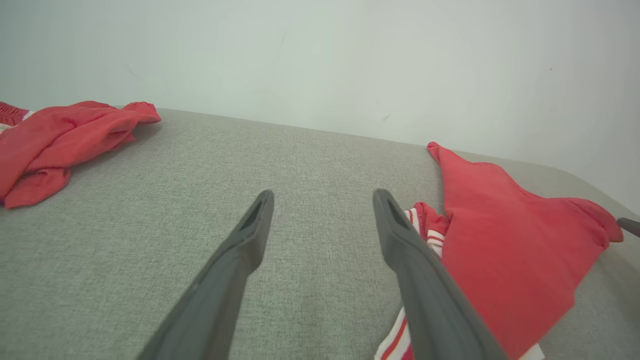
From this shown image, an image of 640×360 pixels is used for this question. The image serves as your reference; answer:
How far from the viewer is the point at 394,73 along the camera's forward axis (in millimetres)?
570

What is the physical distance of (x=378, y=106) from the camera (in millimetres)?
610

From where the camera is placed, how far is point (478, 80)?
1.952ft

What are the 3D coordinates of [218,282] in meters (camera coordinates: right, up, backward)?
(-0.029, -0.026, -0.067)

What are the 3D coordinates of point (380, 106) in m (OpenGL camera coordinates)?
(0.151, 0.217, -0.610)

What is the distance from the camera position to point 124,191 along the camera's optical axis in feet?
0.736

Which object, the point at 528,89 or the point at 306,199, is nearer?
the point at 306,199

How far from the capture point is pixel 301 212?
24.2cm

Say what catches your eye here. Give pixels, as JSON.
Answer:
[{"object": "garment", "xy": [509, 240]}]

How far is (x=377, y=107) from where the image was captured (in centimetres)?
61.1

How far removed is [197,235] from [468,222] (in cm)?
24.9

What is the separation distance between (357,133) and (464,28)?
334mm

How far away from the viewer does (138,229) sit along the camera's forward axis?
195mm

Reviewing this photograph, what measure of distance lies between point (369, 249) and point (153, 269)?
17.3cm

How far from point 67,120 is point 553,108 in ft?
3.375

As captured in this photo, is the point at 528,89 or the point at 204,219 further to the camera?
the point at 528,89

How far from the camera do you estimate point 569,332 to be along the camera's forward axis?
19.4cm

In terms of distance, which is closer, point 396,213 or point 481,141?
point 396,213
